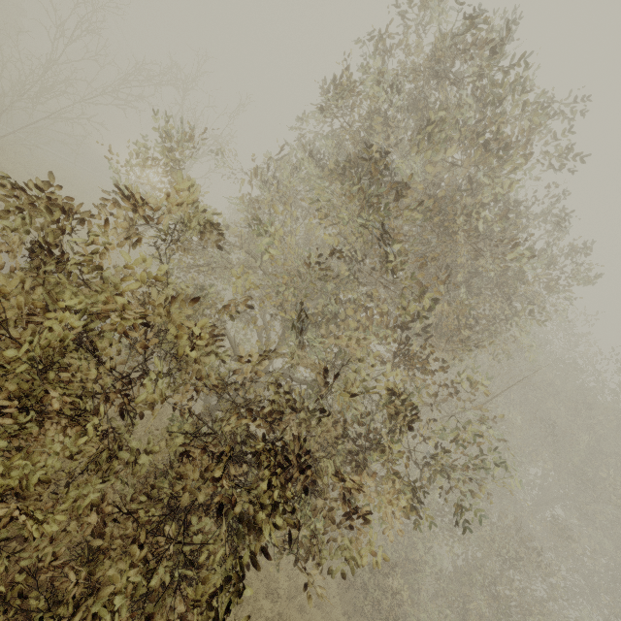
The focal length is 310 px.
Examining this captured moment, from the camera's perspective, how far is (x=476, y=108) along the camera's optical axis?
192 inches

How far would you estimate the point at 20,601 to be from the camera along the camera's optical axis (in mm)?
3947

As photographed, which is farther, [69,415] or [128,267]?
[69,415]

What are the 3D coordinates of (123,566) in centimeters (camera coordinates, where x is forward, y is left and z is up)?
(296, 178, -243)

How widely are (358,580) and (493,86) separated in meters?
14.4

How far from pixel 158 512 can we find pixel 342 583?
1095 centimetres

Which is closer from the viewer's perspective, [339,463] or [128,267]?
[128,267]

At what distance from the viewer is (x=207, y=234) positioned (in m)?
4.41

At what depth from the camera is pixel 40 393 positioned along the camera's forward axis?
298cm

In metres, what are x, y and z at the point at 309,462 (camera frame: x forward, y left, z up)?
(4.52, 0.02, -2.21)

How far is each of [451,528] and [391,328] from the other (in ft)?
37.0

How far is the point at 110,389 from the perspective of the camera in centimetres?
376

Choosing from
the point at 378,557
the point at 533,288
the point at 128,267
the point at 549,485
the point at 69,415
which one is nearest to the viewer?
the point at 128,267

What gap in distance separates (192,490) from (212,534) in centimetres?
140

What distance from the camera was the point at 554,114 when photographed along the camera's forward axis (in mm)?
5152

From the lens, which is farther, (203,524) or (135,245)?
(203,524)

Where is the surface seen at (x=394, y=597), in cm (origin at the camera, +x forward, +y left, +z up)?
(1035, -280, -956)

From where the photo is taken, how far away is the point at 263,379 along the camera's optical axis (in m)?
11.9

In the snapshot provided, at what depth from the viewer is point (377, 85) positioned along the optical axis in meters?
4.78

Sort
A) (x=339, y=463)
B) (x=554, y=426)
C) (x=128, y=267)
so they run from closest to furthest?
(x=128, y=267)
(x=339, y=463)
(x=554, y=426)
